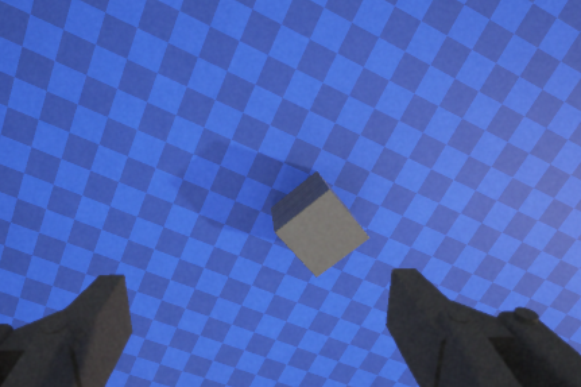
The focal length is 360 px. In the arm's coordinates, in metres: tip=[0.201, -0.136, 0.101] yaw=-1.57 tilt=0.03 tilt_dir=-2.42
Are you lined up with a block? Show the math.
Block: pixel (317, 224)
Going straight down, the gripper lands at: (254, 176)
Offset right in the image ~ 0.035 m
Offset up in the image ~ -0.017 m
Image right, in the arm's axes = (cos(yaw), sin(yaw)) = (cos(-1.57), sin(-1.57)) = (0.001, -1.000)
Image up, in the arm's axes = (-sin(yaw), cos(yaw)) = (1.000, 0.001)
Move = offset right * image right + offset up * image up = 0.035 * (0.001, -1.000) + (-0.017) * (1.000, 0.001) = (-0.017, -0.035) m
Goal = tip + move = (0.201, -0.136) + (-0.017, -0.035) = (0.184, -0.171) m
Distance to move = sqrt((-0.017)**2 + (-0.035)**2) = 0.039 m
Lined up (within 0.02 m)? 0.039 >= 0.02, so no
